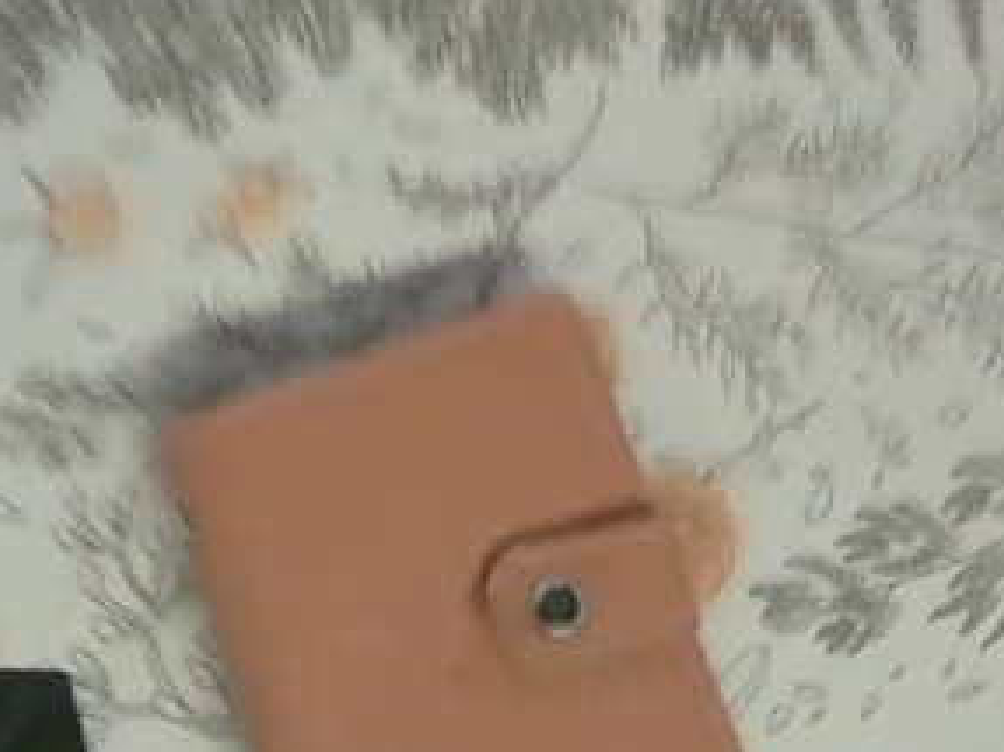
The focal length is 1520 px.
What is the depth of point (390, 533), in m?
0.251
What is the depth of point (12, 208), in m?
0.253
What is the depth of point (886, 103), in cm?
33.2
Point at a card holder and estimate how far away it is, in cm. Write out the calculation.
Pixel: (432, 540)
Edge pixels: (251, 740), (690, 598)
Span in the image = √((690 - 251)² + (740 - 598)²) = 461 px
Real span ≈ 7.8 cm
Depth = focal length × real span / span in the image = 1520 × 7.8 / 461 = 25.7 cm
